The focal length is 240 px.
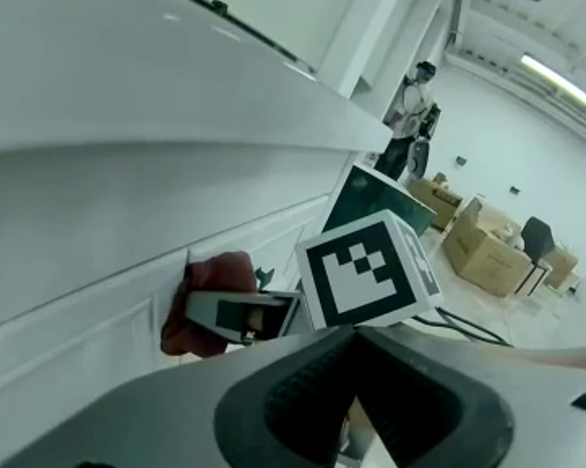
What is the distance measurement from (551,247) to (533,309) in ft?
2.25

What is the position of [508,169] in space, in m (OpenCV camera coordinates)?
(3.559, -1.040, 2.989)

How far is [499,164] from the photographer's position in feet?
10.00

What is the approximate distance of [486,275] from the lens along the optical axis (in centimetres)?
174.3

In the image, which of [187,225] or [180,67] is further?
[187,225]

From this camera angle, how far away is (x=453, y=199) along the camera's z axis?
2.64 m

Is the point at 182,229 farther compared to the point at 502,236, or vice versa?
the point at 502,236

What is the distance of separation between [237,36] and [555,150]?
5.09m

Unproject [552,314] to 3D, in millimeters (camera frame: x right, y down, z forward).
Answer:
(2841, 1026, 1758)

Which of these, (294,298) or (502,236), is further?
(502,236)

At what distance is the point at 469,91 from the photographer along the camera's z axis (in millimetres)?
2904

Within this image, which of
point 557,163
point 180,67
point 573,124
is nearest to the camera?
point 180,67

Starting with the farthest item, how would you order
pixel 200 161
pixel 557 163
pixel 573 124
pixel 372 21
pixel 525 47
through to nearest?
pixel 557 163
pixel 573 124
pixel 525 47
pixel 372 21
pixel 200 161

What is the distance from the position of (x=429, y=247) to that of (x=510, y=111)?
9.940 feet

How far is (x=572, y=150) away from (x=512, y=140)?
1196 mm

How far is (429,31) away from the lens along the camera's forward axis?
6.659 ft

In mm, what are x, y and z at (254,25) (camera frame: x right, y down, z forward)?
(-181, -751, 734)

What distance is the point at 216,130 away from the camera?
0.334 ft

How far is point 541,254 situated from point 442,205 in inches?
52.96

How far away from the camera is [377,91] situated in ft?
6.27

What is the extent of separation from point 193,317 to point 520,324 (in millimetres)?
2405

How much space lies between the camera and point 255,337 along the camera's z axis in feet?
0.57

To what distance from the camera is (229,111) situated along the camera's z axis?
0.330 feet
